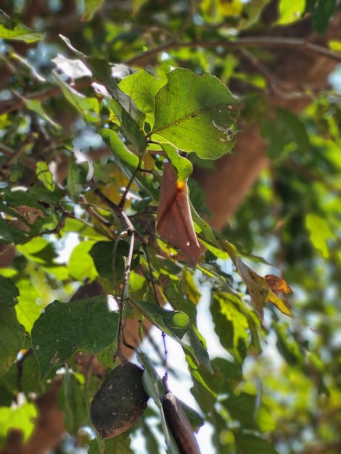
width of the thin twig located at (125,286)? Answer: 3 mm
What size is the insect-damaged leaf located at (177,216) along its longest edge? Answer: 68 mm
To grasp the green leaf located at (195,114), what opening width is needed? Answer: 54 mm
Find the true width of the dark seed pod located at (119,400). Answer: 29 mm
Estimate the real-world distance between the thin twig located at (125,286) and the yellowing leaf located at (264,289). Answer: 94 mm
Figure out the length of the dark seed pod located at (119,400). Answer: 47 mm
